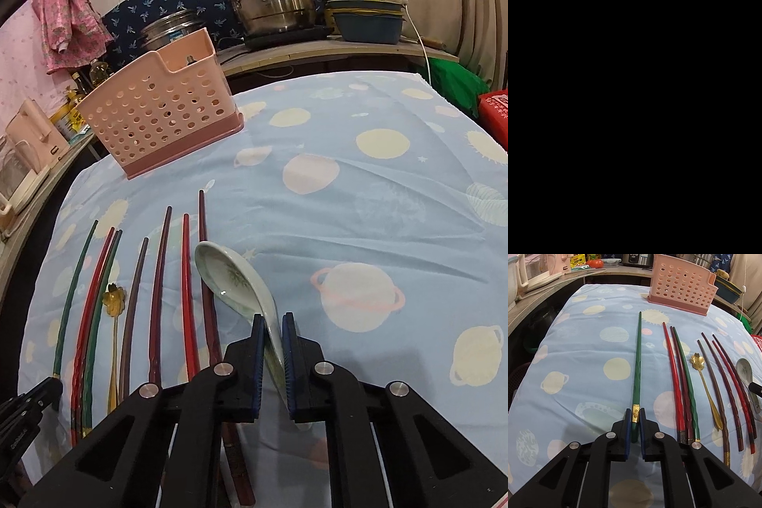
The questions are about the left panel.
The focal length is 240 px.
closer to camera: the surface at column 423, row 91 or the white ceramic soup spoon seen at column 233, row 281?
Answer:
the white ceramic soup spoon seen at column 233, row 281
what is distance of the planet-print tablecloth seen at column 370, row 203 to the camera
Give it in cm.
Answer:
about 15.1 cm
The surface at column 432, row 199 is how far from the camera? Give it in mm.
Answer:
about 136 mm
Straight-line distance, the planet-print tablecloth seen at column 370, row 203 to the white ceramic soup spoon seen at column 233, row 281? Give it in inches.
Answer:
about 4.2 in
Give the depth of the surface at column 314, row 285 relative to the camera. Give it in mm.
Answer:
about 134 mm
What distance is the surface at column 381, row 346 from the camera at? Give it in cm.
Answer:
about 10.3 cm
